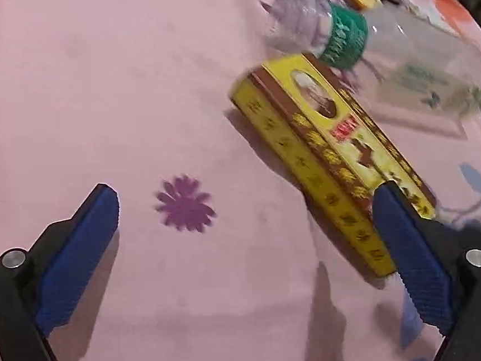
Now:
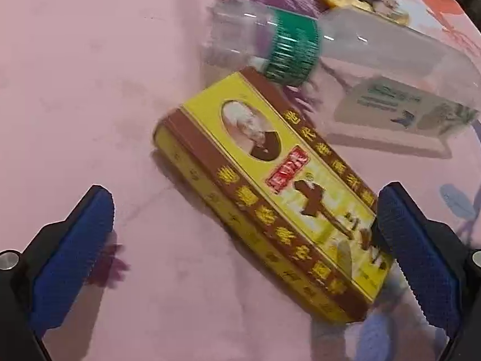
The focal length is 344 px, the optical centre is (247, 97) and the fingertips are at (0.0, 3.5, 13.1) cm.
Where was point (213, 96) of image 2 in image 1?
[283, 65]
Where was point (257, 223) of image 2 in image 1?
[324, 162]
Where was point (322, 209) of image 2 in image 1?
[372, 164]
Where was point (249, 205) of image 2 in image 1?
[319, 145]
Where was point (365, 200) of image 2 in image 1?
[403, 167]
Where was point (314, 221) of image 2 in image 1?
[368, 171]
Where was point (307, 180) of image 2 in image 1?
[360, 140]
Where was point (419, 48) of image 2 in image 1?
[443, 42]
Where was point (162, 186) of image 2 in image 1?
[239, 141]
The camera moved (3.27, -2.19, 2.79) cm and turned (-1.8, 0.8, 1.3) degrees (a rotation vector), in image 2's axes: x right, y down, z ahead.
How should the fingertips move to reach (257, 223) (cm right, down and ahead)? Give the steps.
Same point in image 1: (324, 162)
Lens distortion: small
Without the rotation = (324, 162) rotated by (1.8, -0.8, -1.3) degrees = (320, 149)
Disparity in y = 149 - 223 = -74 px
Pixels from centre = 149 - 97 = 52 px
Depth = (focal length * move down - pixels from centre * move ahead) / disparity = (344 * (-2.19) - 52 * 2.79) / (-74) = (-753.36 - 145.08) / (-74) = -898.44 / (-74) = 12.1 cm
Right of the camera: about 0.4 cm
Down from the camera: about 4.7 cm
Offset = (right, down, depth) - fingertips = (0.4, 4.7, 12.1) - (0.0, 3.5, 13.1) = (0.4, 1.2, -1.0) cm
Would the fingertips close on that exact spot? yes
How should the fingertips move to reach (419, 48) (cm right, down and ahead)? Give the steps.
Same point in image 1: (443, 42)
Lens distortion: too large to triangulate
Depth by eye: about 20.6 cm
Right of the camera: about 11.4 cm
Down from the camera: about -3.2 cm
Offset = (right, down, depth) - fingertips = (11.4, -3.2, 20.6) - (0.0, 3.5, 13.1) = (11.4, -6.7, 7.5) cm
Would the fingertips close on that exact spot? no
